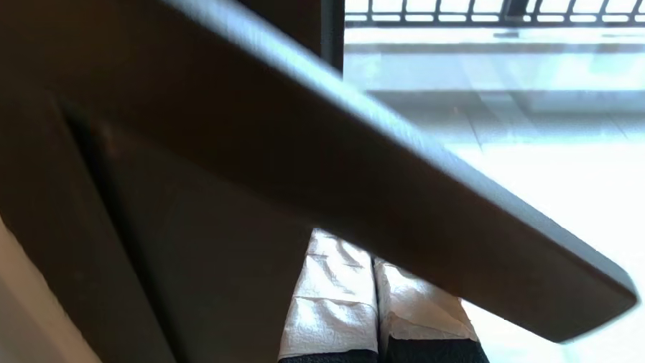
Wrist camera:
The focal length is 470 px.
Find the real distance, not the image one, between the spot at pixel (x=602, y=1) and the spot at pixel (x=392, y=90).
89 cm.
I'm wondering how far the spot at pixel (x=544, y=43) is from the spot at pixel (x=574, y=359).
126 cm.
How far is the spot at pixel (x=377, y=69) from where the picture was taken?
194 cm.
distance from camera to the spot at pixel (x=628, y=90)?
202 cm.
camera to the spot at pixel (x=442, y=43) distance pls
191 cm.
